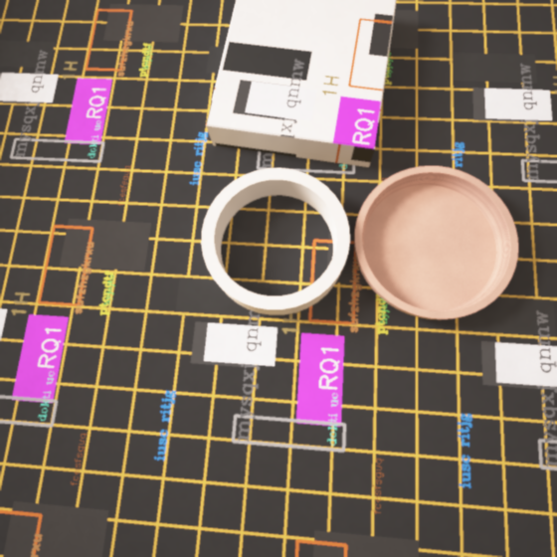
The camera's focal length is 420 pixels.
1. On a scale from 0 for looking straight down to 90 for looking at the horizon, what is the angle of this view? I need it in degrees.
13
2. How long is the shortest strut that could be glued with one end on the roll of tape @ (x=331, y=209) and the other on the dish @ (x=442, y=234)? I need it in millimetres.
4
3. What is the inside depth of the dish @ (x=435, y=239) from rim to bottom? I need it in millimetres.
13
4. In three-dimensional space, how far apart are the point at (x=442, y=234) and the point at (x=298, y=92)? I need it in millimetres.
133
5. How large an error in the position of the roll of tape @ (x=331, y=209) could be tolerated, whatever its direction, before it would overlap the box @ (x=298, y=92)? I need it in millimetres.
22
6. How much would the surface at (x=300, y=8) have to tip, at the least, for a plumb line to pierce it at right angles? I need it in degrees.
0
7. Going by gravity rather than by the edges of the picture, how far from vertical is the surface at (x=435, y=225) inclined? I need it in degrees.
90
